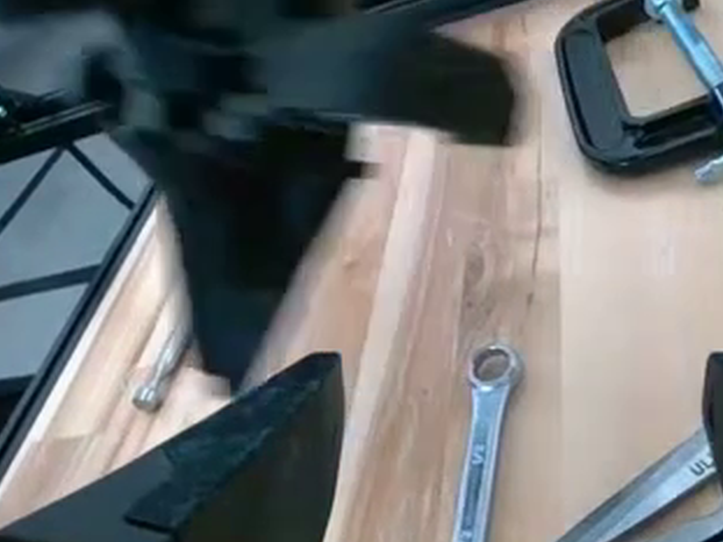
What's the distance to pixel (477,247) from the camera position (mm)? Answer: Estimated at 342mm.
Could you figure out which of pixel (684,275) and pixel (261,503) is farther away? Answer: Probably pixel (684,275).
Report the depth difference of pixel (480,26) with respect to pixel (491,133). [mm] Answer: It's 332mm farther away.
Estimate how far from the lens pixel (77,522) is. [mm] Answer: Close to 62mm.
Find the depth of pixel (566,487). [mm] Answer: Depth: 241mm.
